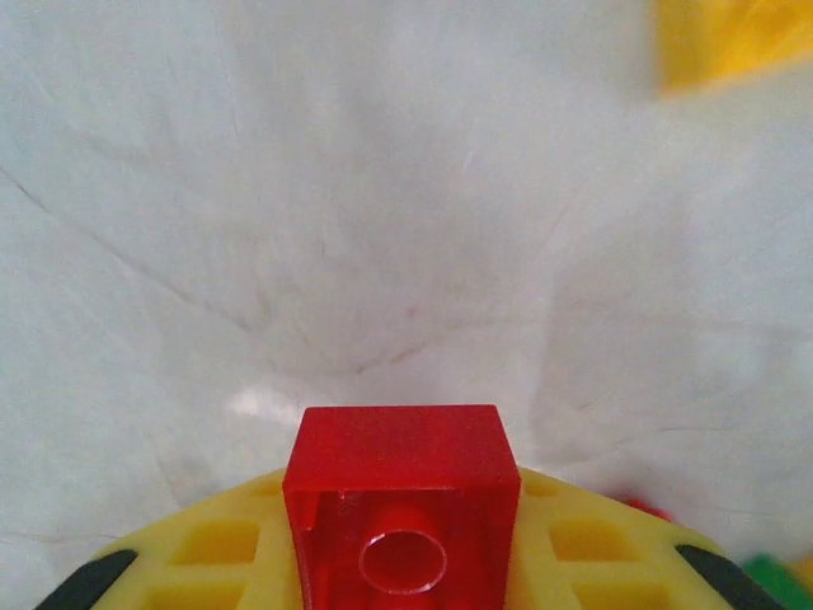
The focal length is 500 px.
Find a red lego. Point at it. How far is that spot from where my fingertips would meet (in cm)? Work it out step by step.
Where the fingertips would meet: at (403, 495), depth ~ 9.3 cm
Red lego: at (402, 508), depth ~ 6.5 cm
Ahead = object depth - fingertip depth = 6.5 - 9.3 = -2.8 cm
Right of the fingertips ~ 0.0 cm
Down from the fingertips ~ -0.9 cm
Distance = sqrt(ahead**2 + right**2 + down**2) = sqrt((-2.8)**2 + 0.0**2 + (-0.9)**2) = 2.9 cm
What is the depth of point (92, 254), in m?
0.111
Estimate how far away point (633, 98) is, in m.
0.106
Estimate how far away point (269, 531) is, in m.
0.068
